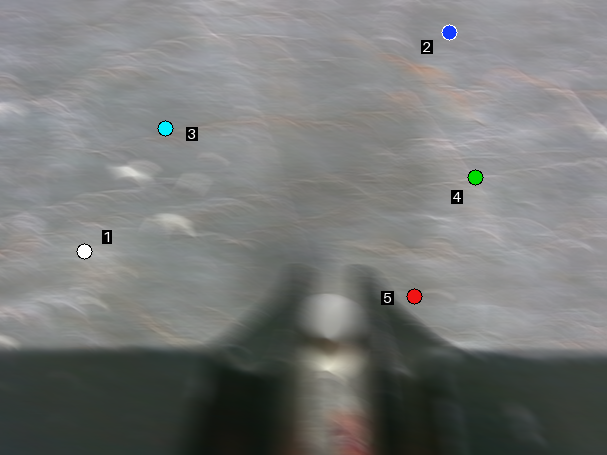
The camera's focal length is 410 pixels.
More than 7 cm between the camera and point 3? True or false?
True.
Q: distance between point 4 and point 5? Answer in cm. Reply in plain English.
6.6 cm or so.
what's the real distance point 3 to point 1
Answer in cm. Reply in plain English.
It's about 5.6 cm.
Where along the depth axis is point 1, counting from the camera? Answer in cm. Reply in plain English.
Depth: 16.2 cm.
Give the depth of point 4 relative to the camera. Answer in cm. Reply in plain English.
Around 19.5 cm.
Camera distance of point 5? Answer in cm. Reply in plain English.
The camera is 18.8 cm from point 5.
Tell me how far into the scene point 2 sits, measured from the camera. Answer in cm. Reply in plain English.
Around 19.3 cm.
